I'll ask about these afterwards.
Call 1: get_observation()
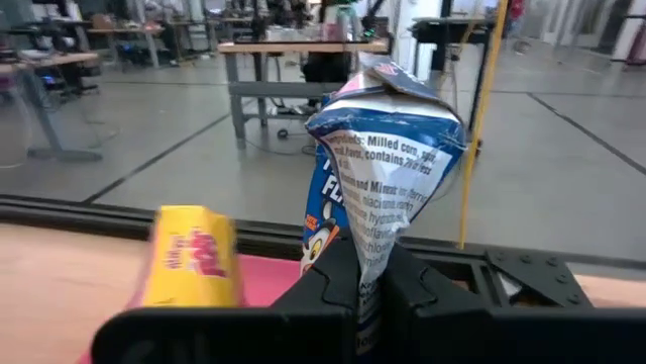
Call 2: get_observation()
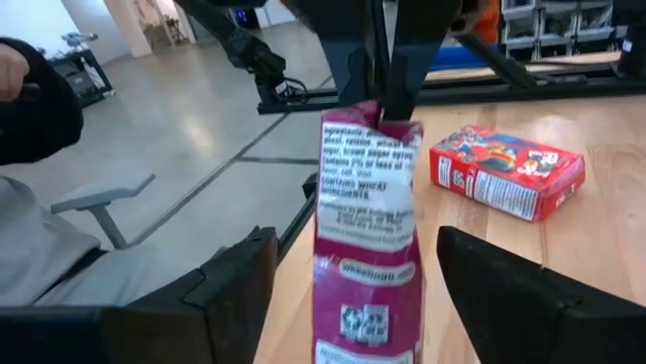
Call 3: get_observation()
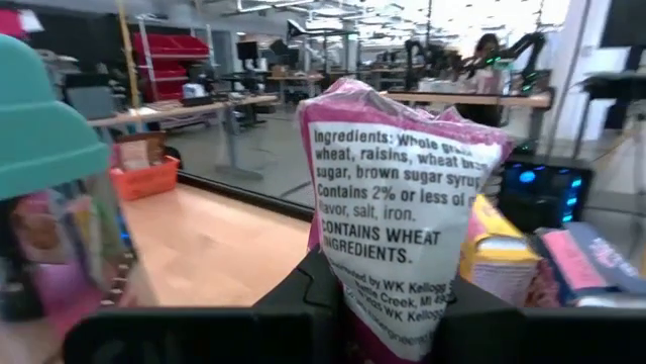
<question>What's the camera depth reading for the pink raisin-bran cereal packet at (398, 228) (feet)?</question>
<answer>0.2 feet</answer>
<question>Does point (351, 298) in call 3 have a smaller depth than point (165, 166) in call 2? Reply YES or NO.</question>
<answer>YES</answer>
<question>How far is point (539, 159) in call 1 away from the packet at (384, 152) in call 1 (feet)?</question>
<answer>9.5 feet</answer>
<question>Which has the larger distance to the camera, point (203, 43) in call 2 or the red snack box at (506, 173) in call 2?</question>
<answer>point (203, 43) in call 2</answer>
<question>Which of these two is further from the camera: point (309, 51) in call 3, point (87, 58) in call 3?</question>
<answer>point (309, 51) in call 3</answer>
